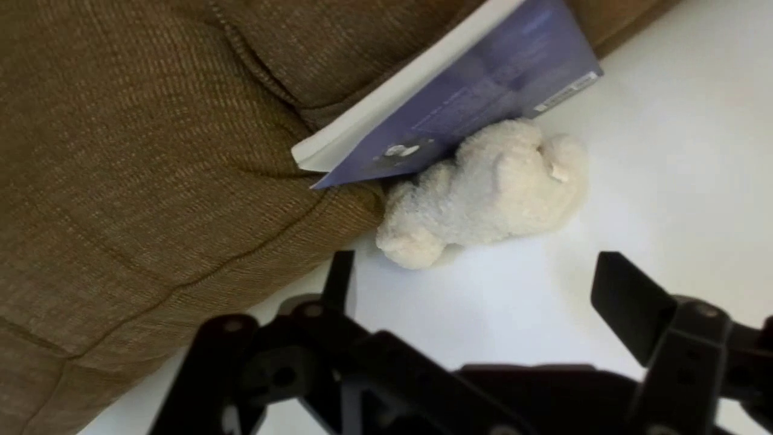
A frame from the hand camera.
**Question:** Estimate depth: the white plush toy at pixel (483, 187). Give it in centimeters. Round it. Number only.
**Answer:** 31

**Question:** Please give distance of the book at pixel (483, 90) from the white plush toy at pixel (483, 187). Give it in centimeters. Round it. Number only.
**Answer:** 8

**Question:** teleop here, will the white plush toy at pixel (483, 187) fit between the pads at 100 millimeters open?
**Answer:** yep

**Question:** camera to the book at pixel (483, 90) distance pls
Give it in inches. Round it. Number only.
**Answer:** 10

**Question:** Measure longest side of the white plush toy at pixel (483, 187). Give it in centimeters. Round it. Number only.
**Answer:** 17

